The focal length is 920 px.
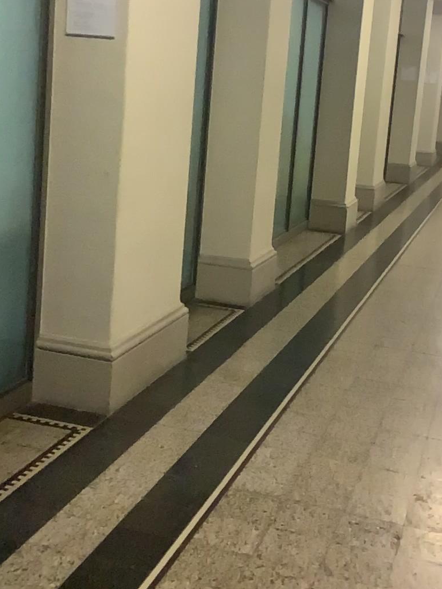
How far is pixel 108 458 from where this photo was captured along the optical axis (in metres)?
3.42

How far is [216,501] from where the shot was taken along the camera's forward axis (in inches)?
125

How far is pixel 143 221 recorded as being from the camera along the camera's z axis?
397 cm

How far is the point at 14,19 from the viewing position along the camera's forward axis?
343cm

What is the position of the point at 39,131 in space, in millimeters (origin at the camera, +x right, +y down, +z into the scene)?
(-744, -670, 3731)

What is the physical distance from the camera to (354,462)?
11.6ft

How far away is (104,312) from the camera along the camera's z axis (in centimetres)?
386

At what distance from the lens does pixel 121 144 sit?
3.72m

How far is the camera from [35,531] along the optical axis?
287 centimetres

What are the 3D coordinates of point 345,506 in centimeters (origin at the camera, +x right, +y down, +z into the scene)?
(42, 71, 319)

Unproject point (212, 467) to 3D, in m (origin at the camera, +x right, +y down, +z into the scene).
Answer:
(-0.03, 0.62, 3.42)

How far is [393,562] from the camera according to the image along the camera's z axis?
2847mm
